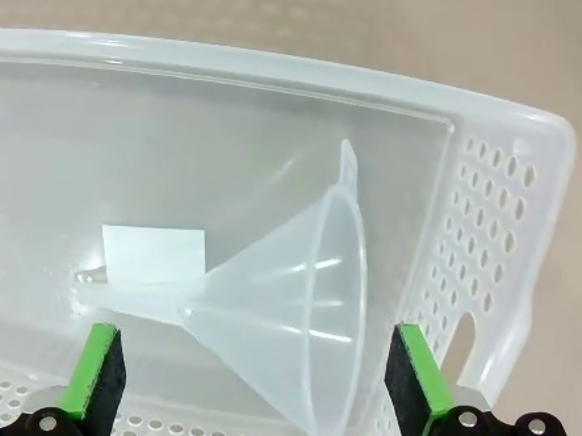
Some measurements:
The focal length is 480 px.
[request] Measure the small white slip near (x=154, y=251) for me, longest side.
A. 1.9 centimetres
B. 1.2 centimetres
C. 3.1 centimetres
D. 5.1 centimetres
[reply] D
